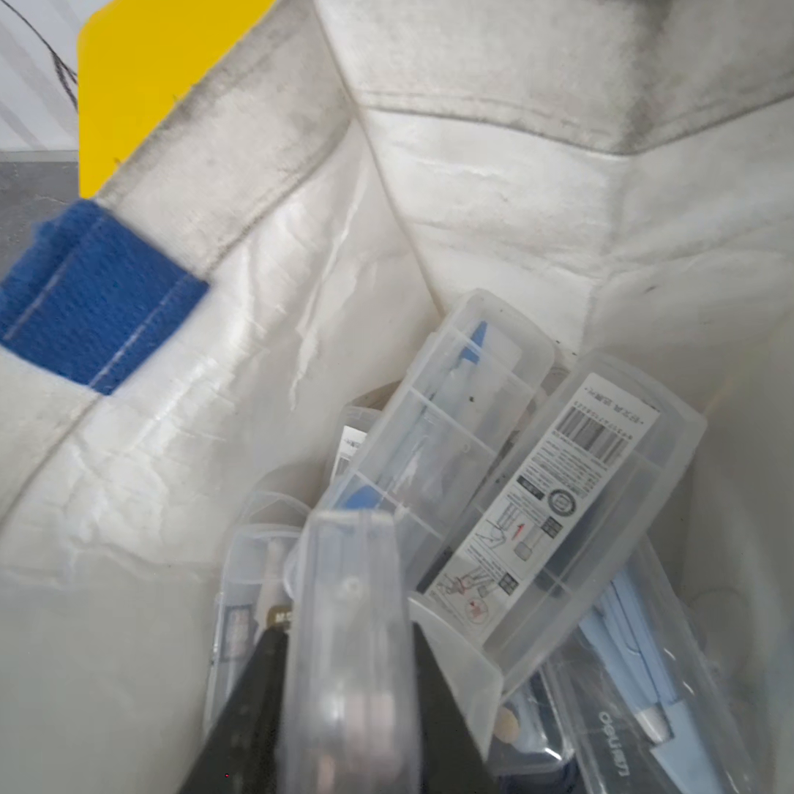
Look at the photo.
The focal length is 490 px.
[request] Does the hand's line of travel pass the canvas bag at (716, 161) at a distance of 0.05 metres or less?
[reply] no
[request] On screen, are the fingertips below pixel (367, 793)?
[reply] no
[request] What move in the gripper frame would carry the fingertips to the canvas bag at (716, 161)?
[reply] 0.074 metres to the right, 0.080 metres up and 0.043 metres forward
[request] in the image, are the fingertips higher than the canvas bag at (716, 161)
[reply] no
